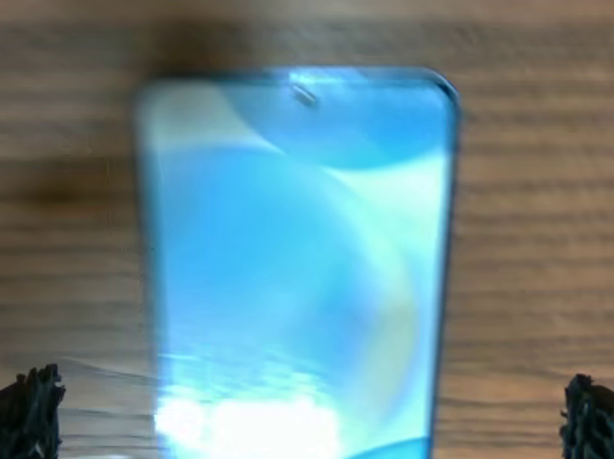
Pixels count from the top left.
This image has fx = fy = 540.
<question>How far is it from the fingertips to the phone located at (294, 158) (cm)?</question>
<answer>5.6</answer>
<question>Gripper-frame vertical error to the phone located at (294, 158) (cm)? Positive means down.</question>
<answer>-3.0</answer>
